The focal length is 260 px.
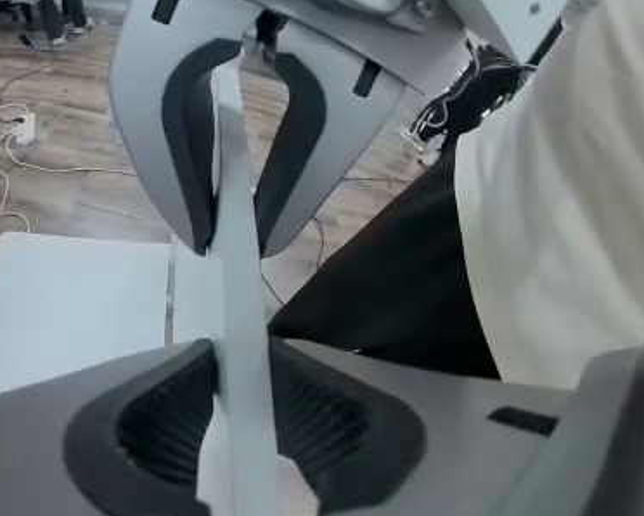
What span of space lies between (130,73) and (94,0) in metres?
3.49

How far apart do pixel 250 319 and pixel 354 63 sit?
0.10 meters

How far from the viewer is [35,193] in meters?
0.63

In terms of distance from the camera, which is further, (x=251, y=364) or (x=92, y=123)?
(x=92, y=123)

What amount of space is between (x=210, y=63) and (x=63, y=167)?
4.239 ft

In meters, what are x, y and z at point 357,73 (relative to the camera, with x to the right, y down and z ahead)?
(0.019, -0.073, 0.093)

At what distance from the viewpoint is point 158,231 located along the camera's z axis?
884mm

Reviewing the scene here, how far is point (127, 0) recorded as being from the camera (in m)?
1.34

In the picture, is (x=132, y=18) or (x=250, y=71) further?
(x=250, y=71)

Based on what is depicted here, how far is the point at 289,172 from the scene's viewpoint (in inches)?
4.35

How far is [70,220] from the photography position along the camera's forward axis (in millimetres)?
694

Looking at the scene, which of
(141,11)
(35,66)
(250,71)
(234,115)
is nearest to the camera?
(141,11)

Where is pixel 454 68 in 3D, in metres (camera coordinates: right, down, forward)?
(0.063, -0.078, 0.098)

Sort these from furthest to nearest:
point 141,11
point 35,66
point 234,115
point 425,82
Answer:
1. point 35,66
2. point 234,115
3. point 425,82
4. point 141,11

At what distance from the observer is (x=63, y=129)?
0.77 metres

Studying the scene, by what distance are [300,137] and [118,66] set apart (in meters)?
0.08

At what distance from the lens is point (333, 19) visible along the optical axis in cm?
7.5

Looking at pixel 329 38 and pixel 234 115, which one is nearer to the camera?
pixel 329 38

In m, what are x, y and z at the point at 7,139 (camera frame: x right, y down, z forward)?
(-1.472, -0.536, 0.575)

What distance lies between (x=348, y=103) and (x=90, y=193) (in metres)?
1.18

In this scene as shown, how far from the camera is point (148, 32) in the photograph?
0.187 ft

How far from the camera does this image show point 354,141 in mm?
107

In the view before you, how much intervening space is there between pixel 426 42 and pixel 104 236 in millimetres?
1090
